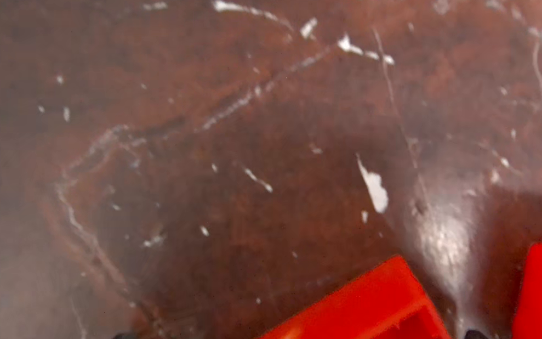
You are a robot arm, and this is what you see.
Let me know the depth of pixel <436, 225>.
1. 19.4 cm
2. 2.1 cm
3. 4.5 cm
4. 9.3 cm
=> 4.
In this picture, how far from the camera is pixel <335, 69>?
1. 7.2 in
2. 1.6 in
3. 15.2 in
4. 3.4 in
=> 4.
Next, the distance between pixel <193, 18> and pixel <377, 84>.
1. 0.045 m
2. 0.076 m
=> 1.
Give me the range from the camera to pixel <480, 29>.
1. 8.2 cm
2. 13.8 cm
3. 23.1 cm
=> 1.
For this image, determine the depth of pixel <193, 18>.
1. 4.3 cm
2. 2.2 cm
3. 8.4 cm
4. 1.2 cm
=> 3.
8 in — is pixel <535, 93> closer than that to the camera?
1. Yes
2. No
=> 1.
